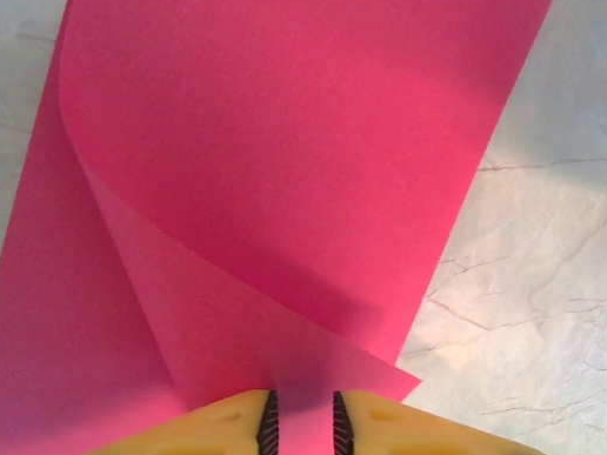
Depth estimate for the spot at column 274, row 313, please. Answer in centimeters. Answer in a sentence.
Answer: The spot at column 274, row 313 lies at roughly 9.9cm from the camera.
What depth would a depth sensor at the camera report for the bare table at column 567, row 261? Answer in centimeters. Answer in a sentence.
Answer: The range from the camera to the bare table at column 567, row 261 is 15.1cm.
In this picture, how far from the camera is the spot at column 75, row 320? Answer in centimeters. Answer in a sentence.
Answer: The range from the camera to the spot at column 75, row 320 is 8.6cm.
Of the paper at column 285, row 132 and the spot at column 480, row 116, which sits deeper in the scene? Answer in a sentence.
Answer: Of the paper at column 285, row 132 and the spot at column 480, row 116, the one farther from the camera is the spot at column 480, row 116.
